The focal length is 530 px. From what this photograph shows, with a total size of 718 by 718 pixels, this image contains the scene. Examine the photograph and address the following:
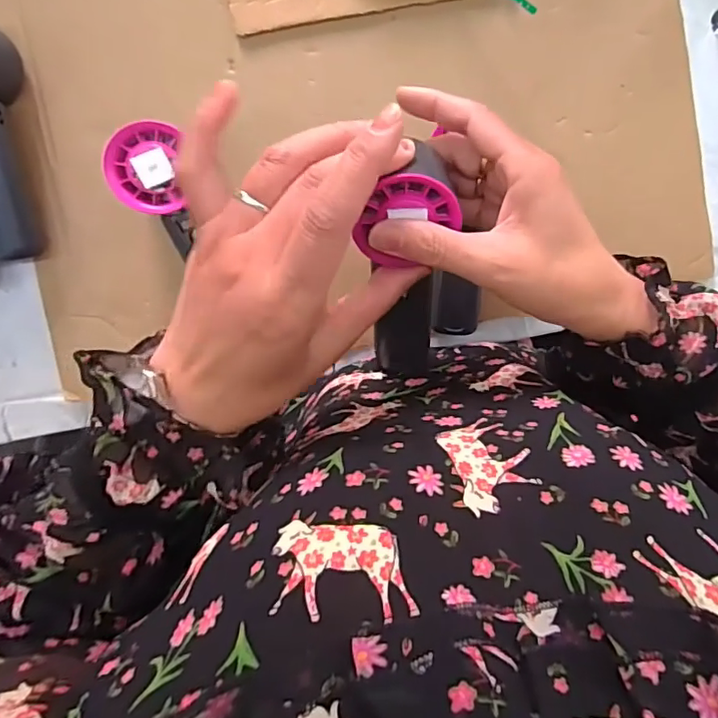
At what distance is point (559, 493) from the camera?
0.215 metres

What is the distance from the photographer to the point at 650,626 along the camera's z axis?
0.176 m

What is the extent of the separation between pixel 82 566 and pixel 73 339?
179mm

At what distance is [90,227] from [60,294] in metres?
0.052

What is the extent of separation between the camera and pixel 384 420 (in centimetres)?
28.1

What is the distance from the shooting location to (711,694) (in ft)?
0.532

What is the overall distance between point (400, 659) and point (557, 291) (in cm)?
16.2

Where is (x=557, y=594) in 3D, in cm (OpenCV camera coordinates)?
(7.3, 8.1, 19.6)

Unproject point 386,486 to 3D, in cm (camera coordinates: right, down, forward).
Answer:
(1.4, 4.8, 22.6)

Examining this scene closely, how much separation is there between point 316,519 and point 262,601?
0.030 metres

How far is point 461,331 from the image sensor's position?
382 millimetres

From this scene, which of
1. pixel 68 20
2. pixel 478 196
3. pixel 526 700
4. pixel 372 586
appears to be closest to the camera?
pixel 526 700

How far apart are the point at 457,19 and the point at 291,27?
0.121m

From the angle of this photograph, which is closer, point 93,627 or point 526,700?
point 526,700

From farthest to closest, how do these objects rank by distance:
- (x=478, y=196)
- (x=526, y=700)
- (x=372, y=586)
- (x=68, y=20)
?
(x=68, y=20) → (x=478, y=196) → (x=372, y=586) → (x=526, y=700)

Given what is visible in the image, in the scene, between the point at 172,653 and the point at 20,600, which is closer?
the point at 172,653

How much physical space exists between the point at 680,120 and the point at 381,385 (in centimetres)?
31.1

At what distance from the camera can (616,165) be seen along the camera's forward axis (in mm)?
375

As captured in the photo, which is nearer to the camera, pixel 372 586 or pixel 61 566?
pixel 372 586

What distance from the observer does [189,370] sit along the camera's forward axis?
10.42 inches

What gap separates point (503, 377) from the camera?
1.002 ft

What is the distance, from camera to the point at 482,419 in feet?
0.861

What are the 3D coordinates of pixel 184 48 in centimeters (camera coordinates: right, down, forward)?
(-12.1, -22.4, 37.5)
